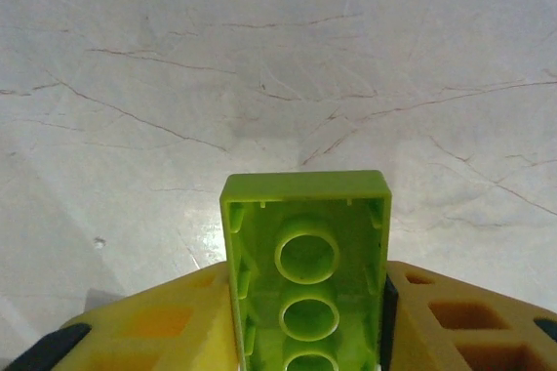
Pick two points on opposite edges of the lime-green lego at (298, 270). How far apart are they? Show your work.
True span ≈ 3.2 cm
Edge pixels: (229, 270), (384, 270)
Apparent span = 384 - 229 = 155 px
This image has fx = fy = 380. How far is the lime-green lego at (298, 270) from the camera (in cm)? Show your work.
Depth = focal length * true span / apparent span = 380 * 3.2 / 155 = 7.8 cm
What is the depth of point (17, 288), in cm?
15.1
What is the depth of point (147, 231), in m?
0.143
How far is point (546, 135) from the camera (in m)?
0.131
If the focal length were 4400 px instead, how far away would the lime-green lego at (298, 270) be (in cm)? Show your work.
Depth = focal length * true span / apparent span = 4400 * 3.2 / 155 = 90.8 cm
